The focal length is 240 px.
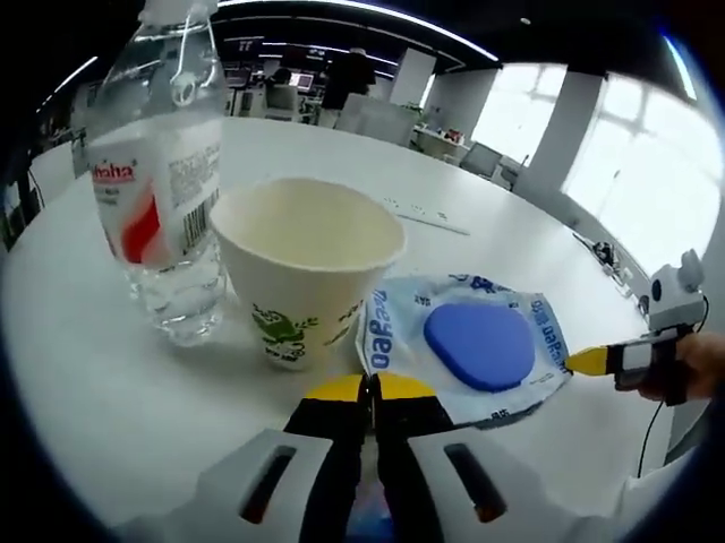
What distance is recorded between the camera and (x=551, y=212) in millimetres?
1189

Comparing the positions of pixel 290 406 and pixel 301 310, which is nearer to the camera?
pixel 301 310

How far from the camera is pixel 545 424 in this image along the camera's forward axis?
0.118 metres

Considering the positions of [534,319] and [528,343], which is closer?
[528,343]

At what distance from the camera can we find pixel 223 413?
0.276 ft

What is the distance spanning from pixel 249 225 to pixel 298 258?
0.034 m

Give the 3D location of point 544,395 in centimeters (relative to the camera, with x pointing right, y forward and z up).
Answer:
(13.1, 12.6, -9.5)

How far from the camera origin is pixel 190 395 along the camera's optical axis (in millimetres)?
83

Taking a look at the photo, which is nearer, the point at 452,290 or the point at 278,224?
the point at 278,224

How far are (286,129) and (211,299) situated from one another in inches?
25.31

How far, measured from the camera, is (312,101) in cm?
226.0

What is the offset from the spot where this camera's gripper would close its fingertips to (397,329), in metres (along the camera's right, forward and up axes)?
(0.020, 0.025, 0.012)

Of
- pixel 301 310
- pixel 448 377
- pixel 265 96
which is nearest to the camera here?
pixel 301 310

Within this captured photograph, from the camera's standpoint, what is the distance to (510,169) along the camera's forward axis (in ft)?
7.293

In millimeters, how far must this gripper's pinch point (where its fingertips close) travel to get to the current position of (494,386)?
88

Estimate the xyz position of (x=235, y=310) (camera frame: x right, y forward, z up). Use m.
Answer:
(-0.084, 0.131, -0.026)

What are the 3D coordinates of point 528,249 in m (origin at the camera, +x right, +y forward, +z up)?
(0.297, 0.378, 0.037)

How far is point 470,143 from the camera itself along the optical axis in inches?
140.86

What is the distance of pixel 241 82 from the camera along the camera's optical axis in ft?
6.594

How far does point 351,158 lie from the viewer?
450 mm

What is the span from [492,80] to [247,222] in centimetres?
487.7

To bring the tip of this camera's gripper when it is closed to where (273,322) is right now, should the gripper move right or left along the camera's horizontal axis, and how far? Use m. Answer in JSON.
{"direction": "left", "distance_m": 0.033}

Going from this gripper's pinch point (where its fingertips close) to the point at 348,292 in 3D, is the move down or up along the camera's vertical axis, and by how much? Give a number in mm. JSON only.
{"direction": "up", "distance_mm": 43}

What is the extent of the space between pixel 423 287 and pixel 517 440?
140 mm

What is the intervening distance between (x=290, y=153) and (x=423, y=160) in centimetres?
44.7

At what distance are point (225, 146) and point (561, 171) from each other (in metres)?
2.886

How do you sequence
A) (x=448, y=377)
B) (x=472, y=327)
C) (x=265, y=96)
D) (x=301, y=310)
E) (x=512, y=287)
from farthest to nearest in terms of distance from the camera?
(x=265, y=96)
(x=512, y=287)
(x=472, y=327)
(x=448, y=377)
(x=301, y=310)
